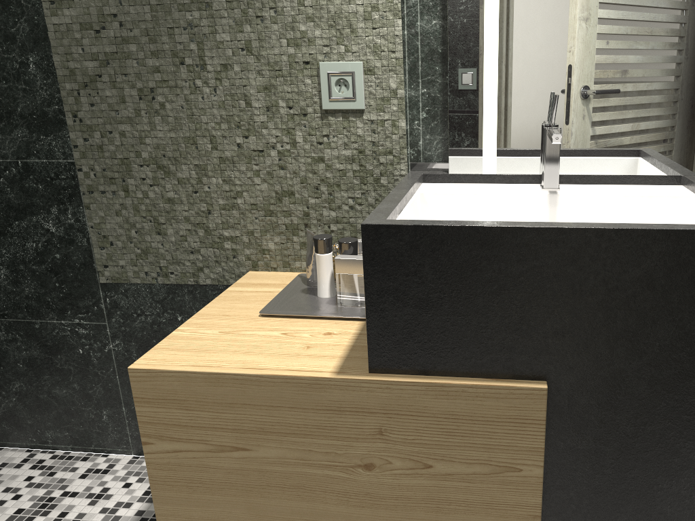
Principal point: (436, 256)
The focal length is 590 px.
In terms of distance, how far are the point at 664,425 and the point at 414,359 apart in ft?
1.72

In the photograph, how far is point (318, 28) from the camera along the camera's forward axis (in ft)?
5.37

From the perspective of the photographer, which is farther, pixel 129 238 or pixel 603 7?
pixel 129 238

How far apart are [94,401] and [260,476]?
1.14 metres

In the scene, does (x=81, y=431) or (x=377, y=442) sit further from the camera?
(x=81, y=431)

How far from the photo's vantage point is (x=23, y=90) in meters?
1.79

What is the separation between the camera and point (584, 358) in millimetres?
1176

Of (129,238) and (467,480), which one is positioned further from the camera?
(129,238)

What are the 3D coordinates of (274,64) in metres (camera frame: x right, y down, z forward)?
(-0.46, -0.54, 1.68)

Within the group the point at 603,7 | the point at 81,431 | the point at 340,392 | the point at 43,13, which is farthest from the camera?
the point at 81,431

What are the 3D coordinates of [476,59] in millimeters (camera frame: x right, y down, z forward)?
(108, -522, 1572)

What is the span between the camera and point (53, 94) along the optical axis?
1784mm

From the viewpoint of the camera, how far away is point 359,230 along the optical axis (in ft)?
5.91

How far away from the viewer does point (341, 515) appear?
4.37 ft

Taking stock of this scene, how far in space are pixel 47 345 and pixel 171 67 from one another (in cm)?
109

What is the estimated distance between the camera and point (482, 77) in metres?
1.58

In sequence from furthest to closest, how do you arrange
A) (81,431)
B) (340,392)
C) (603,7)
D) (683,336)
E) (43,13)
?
(81,431) > (43,13) > (603,7) > (340,392) > (683,336)

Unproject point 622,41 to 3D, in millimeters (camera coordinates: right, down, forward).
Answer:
(478, -551, 1519)

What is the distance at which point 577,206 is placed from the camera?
1536 millimetres

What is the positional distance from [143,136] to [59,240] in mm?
487

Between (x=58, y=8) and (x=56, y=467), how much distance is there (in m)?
1.54

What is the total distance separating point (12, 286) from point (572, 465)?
191cm

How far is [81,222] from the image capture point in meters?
1.90
